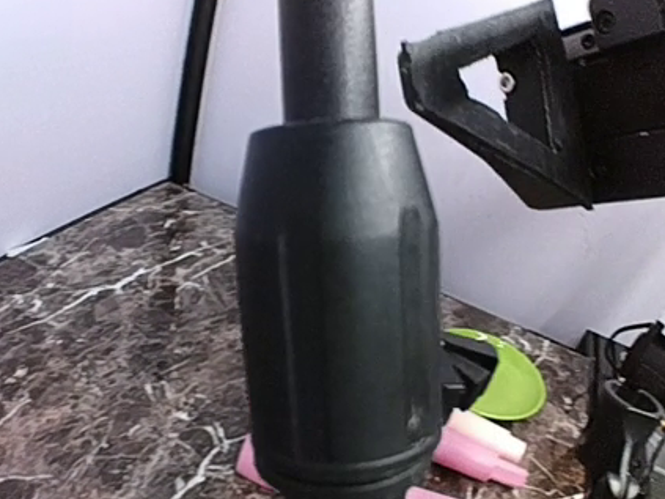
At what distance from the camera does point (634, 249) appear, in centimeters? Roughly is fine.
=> 69 centimeters.
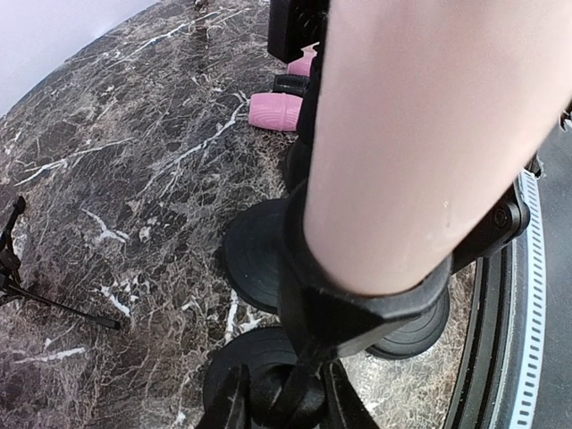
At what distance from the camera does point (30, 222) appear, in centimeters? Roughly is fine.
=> 26 centimeters.
